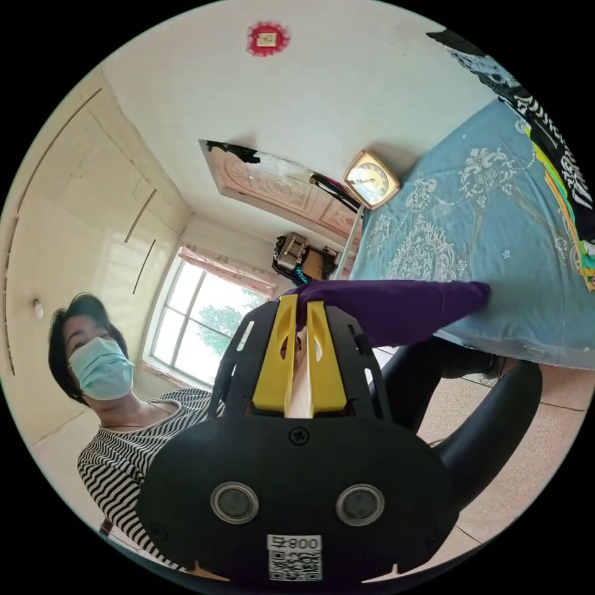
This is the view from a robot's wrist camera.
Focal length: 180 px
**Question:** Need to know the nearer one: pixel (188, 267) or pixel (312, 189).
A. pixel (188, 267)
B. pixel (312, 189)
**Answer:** B. pixel (312, 189)

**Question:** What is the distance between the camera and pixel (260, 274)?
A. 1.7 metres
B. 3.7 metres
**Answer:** B. 3.7 metres

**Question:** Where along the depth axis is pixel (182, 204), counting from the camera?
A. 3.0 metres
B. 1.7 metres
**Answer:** A. 3.0 metres

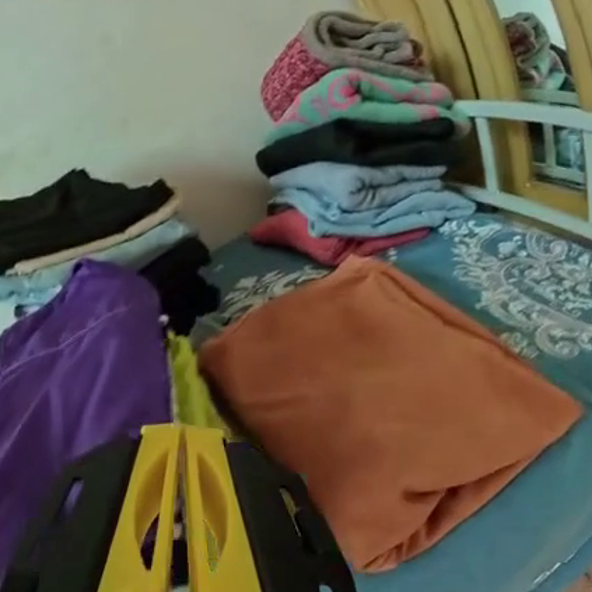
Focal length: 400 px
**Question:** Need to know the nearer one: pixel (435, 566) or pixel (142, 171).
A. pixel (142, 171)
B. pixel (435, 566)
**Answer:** B. pixel (435, 566)

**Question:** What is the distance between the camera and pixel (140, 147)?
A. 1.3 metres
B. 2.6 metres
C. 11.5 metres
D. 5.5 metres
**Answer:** A. 1.3 metres

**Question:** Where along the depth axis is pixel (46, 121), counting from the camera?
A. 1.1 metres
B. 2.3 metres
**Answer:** A. 1.1 metres

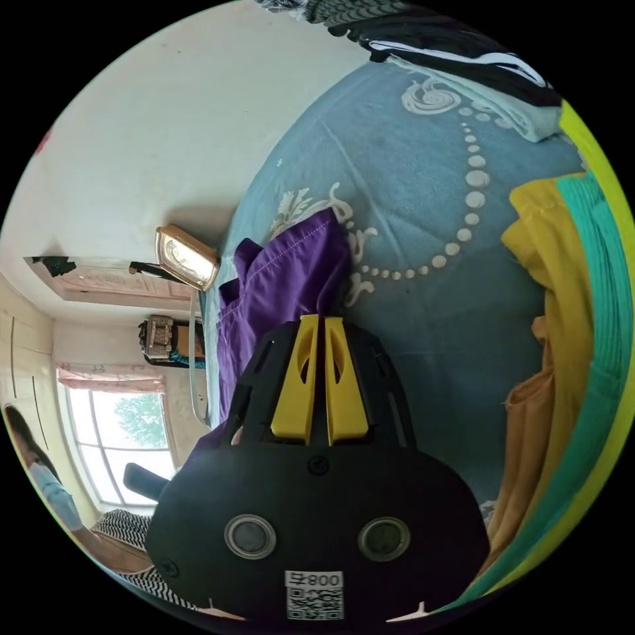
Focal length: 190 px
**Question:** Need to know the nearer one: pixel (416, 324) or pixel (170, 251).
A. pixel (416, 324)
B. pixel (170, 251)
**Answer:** A. pixel (416, 324)

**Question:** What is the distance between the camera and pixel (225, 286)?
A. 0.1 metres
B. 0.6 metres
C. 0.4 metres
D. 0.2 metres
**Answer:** B. 0.6 metres

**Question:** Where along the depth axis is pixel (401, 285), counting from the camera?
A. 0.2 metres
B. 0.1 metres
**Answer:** A. 0.2 metres

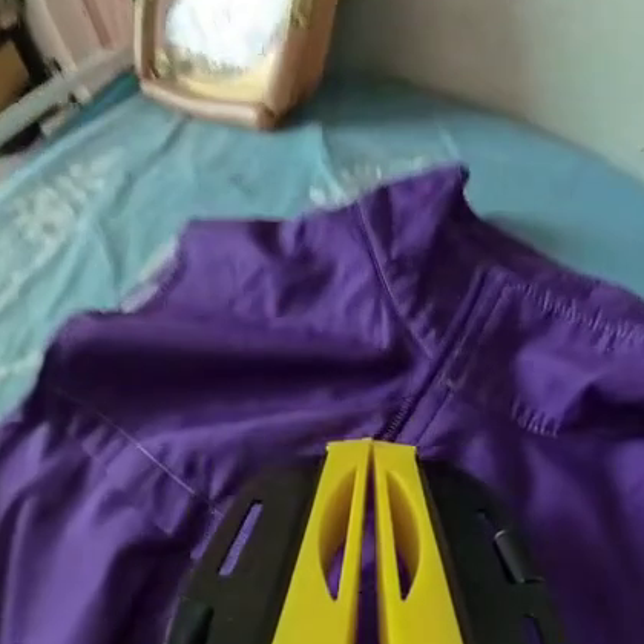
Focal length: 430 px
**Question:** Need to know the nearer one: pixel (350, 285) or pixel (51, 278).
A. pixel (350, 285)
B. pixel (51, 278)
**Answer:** A. pixel (350, 285)

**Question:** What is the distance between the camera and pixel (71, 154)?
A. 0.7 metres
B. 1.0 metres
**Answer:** A. 0.7 metres

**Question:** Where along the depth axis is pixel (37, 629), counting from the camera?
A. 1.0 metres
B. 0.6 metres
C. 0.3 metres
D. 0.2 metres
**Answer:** D. 0.2 metres

